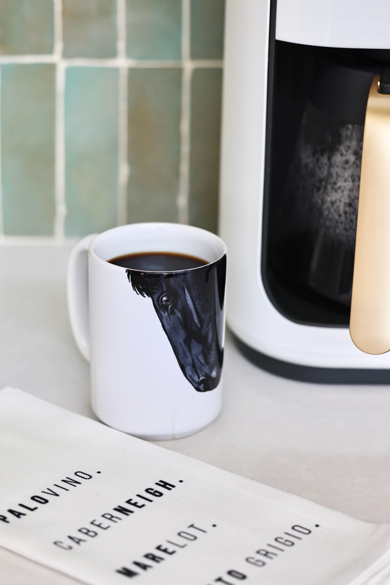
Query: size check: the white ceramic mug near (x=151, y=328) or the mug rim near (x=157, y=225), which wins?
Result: The white ceramic mug
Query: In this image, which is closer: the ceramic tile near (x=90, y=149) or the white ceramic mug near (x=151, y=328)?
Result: The white ceramic mug
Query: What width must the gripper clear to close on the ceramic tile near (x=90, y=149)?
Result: Around 4.1 centimeters
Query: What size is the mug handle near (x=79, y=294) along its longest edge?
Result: Around 7.7 centimeters
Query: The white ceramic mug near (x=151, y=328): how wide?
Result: Around 8.7 centimeters
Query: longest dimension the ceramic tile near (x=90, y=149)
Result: Around 13.3 centimeters
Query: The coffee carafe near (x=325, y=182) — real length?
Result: Around 14.9 centimeters
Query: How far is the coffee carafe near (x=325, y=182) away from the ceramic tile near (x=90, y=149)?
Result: Around 24.0 centimeters
